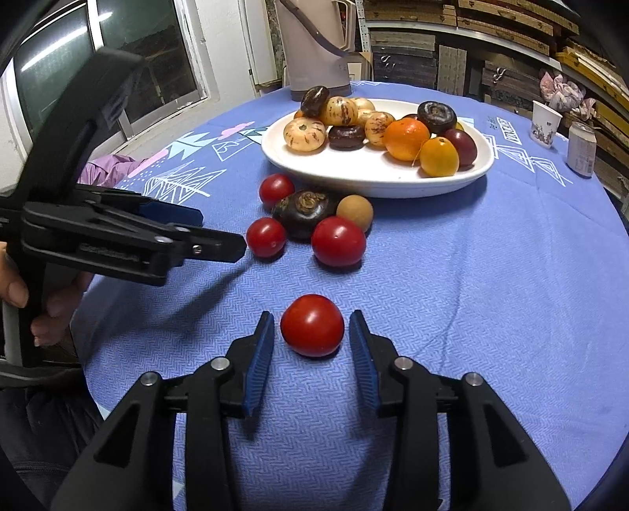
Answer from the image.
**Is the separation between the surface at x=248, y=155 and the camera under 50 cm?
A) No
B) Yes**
B

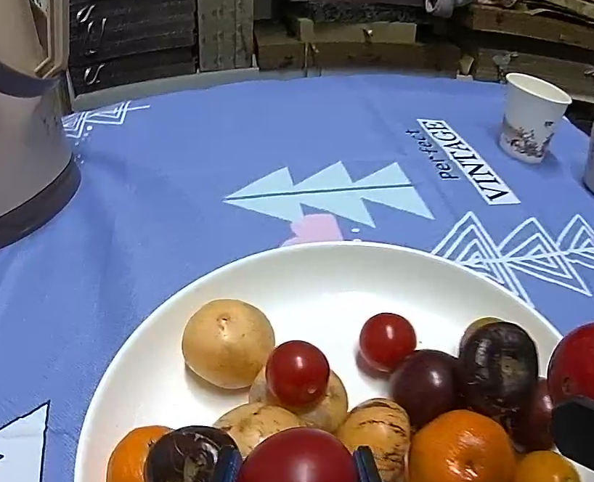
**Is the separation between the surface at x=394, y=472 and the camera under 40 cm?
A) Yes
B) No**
A

